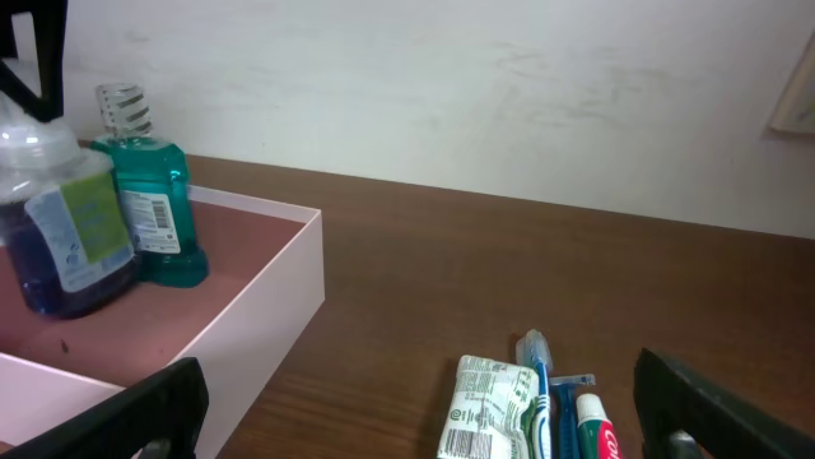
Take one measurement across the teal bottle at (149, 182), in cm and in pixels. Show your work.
Real size ≈ 17.5 cm
Opposite edges: (112, 85), (189, 286)
Size in the image = √((189 − 112)² + (286 − 85)²) = 215 px
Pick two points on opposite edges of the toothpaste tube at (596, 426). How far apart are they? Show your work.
Real size ≈ 2.0 cm
Opposite edges: (579, 429), (612, 425)
Size in the image = √((612 − 579)² + (429 − 425)²) = 33 px
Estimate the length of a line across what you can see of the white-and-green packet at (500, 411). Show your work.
Real size ≈ 5.4 cm
Opposite edges: (451, 406), (533, 415)
Size in the image = √((533 − 451)² + (415 − 406)²) = 82 px
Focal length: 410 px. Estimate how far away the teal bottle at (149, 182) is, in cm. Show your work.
Depth = focal length × real size / size in the image = 410 × 17.5 / 215 = 33.4 cm
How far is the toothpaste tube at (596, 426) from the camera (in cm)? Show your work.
Depth = focal length × real size / size in the image = 410 × 2.0 / 33 = 24.8 cm
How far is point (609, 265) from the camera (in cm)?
47.2
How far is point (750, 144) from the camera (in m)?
0.527
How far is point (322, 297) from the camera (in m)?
0.380
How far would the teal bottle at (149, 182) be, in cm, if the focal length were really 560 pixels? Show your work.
Depth = focal length × real size / size in the image = 560 × 17.5 / 215 = 45.6 cm
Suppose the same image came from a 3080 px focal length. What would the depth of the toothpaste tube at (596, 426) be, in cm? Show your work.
Depth = focal length × real size / size in the image = 3080 × 2.0 / 33 = 186.7 cm
